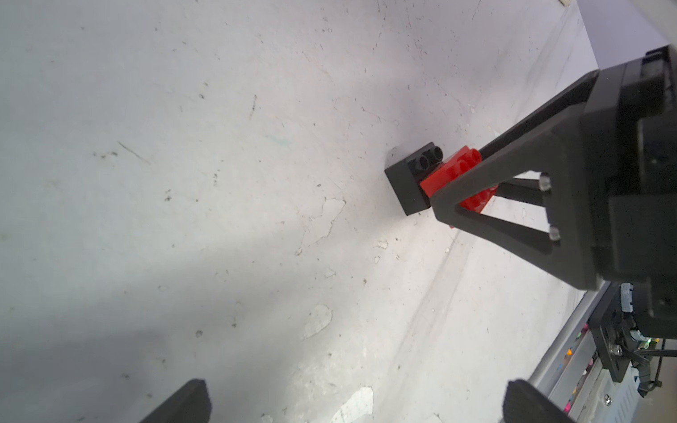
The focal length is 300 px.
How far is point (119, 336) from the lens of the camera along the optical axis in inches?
4.38

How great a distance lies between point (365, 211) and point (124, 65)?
0.408ft

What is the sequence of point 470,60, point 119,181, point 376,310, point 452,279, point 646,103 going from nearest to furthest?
point 646,103, point 119,181, point 376,310, point 452,279, point 470,60

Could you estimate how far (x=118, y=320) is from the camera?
112 millimetres

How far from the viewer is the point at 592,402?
0.861ft

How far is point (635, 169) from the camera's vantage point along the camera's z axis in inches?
3.51

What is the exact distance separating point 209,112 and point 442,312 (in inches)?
6.69

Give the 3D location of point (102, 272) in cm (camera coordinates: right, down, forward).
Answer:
(-8.3, 2.1, 11.3)

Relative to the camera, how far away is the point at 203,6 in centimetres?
15.4

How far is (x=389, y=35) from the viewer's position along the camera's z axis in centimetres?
22.1

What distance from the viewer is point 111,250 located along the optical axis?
11.6 cm

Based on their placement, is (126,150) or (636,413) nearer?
(126,150)

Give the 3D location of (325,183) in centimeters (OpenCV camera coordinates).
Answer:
(-0.7, -1.4, 16.7)

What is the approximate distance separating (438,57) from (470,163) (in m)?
0.122

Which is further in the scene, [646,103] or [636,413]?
[636,413]

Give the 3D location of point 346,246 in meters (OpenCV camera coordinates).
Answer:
(0.005, 0.018, 0.165)

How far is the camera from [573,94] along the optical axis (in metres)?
0.134

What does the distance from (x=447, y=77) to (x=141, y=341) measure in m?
0.258

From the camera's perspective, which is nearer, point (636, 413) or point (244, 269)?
point (244, 269)

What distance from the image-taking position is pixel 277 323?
13.8 centimetres

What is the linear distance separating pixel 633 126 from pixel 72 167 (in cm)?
19.4

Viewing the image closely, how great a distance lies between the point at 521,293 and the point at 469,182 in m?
0.156

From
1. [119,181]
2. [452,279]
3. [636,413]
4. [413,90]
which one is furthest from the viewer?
[636,413]
